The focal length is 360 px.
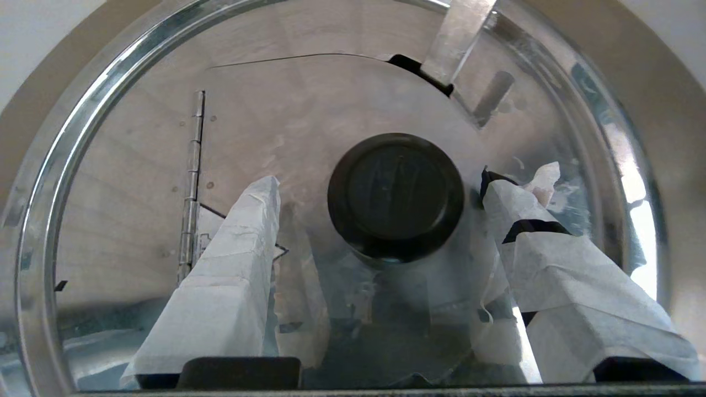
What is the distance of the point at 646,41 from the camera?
15.0 cm

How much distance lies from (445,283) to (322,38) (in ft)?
0.381

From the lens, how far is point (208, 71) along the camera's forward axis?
0.158m

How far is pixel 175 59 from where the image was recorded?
0.160 meters

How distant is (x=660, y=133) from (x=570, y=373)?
114mm

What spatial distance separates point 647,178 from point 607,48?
6.3 cm

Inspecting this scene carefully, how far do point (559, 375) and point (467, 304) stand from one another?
0.155ft

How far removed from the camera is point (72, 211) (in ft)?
0.474

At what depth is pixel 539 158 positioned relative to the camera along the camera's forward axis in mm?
136

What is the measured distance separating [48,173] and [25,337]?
6.2 cm

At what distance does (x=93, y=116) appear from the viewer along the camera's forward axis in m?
0.152

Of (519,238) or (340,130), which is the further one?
(340,130)

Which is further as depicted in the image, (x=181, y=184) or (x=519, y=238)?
(x=181, y=184)

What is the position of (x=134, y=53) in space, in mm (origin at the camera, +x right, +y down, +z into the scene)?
(-98, -65, 156)

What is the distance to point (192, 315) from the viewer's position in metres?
0.073

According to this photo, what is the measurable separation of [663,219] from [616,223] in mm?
15

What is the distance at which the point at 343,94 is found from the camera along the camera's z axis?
149 millimetres

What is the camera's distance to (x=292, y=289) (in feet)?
0.415

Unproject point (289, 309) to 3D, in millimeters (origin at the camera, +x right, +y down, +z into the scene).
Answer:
(-23, 38, 124)

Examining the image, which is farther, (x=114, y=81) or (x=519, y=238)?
(x=114, y=81)

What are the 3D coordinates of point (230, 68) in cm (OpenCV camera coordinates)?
(-5.5, -5.8, 15.8)
